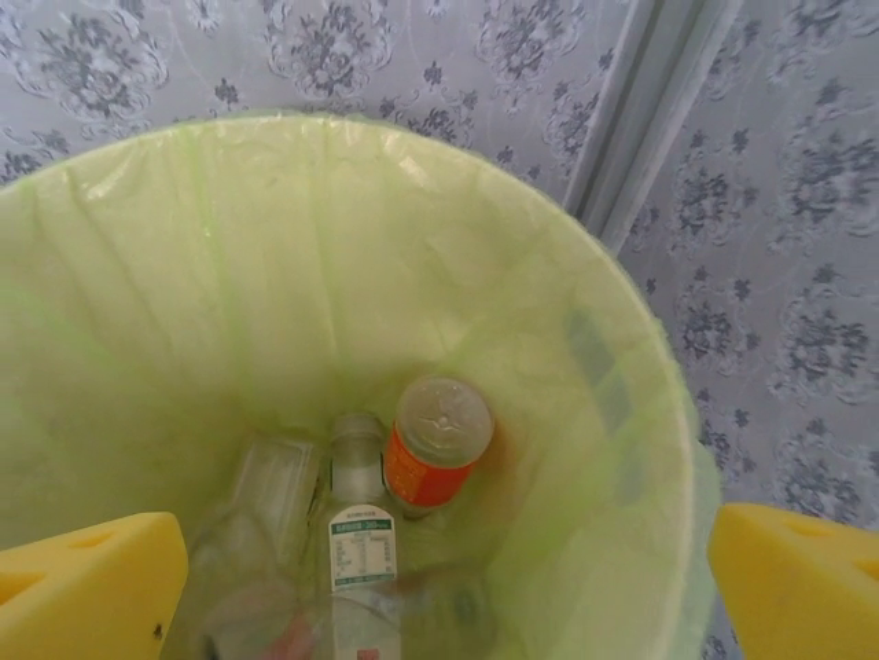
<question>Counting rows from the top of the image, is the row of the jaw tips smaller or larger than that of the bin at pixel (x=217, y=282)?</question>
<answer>larger</answer>
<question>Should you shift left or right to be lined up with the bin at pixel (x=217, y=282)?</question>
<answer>left</answer>
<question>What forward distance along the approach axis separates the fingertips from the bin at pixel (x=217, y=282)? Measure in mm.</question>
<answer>199</answer>
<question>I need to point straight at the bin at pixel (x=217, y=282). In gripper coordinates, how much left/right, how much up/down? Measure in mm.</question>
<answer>119 left, 26 down</answer>
